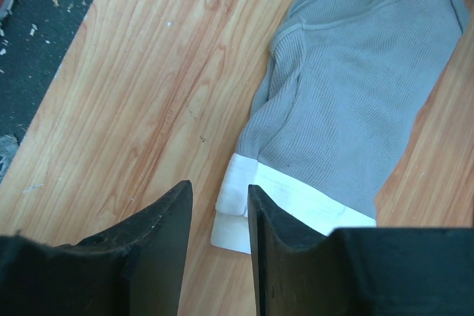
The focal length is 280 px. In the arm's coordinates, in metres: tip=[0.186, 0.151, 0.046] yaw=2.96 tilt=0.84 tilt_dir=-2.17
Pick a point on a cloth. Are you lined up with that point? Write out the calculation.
Cloth: pixel (361, 51)
Going straight down, the gripper lands at: (197, 177)
Gap right in the image ≈ 0.122 m
Gap up in the image ≈ 0.088 m
Image right, in the arm's axes = (cos(yaw), sin(yaw)) = (cos(2.96), sin(2.96)) = (-0.984, 0.181)
Image up, in the arm's axes = (-sin(yaw), cos(yaw)) = (-0.181, -0.984)
Move = gap right × image right + gap up × image up = 0.122 × (-0.984, 0.181) + 0.088 × (-0.181, -0.984) = (-0.136, -0.065) m
Target = tip + move = (0.186, 0.151) + (-0.136, -0.065) = (0.050, 0.086) m
Length of the move = √((-0.136)² + (-0.065)²) = 0.151 m
Lined up (within 0.02 m)? 0.151 ≥ 0.02, so no
